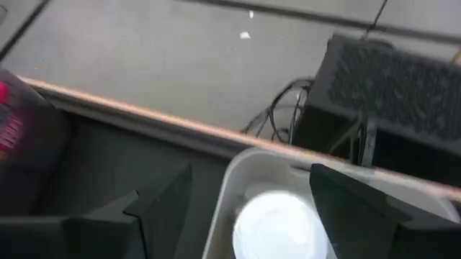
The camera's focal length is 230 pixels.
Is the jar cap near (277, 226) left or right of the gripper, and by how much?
right by 0.5in

